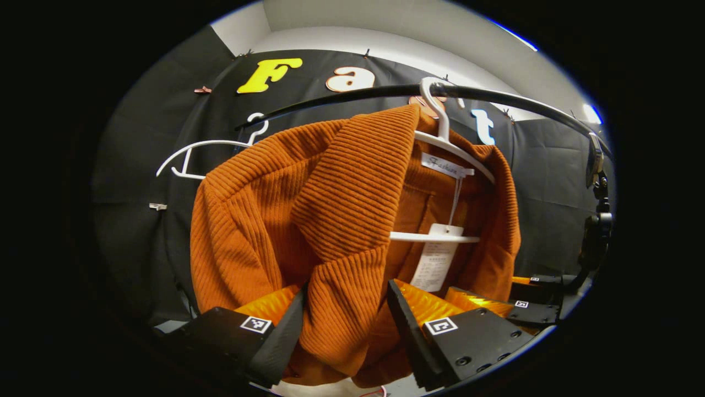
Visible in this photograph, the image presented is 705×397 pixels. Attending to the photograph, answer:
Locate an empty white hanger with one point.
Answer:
[204,154]

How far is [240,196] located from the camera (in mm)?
99

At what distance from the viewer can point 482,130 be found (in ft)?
2.326

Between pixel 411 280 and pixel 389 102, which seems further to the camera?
pixel 389 102

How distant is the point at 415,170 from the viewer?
13.9 centimetres

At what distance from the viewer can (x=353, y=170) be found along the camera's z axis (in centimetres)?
10.0

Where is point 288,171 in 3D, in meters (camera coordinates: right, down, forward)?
(-0.042, -0.023, 0.110)

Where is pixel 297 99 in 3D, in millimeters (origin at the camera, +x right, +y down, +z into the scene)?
(-246, -517, 634)

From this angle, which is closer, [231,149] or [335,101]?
[335,101]

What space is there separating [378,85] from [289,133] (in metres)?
0.845

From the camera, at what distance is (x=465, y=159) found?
5.63 inches

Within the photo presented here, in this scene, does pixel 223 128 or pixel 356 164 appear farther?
pixel 223 128

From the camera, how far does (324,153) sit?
0.360 ft

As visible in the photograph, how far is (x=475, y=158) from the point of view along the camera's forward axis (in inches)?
5.57

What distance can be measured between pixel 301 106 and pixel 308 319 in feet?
1.032

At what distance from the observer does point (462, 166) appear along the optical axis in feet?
0.487

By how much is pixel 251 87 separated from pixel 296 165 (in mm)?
922

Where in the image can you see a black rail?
(495, 94)

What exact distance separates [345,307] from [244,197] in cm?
10.4

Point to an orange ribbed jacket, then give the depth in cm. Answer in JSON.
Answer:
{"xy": [341, 193], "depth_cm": 10.0}

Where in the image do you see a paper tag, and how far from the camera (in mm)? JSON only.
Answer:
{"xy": [435, 259], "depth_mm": 157}
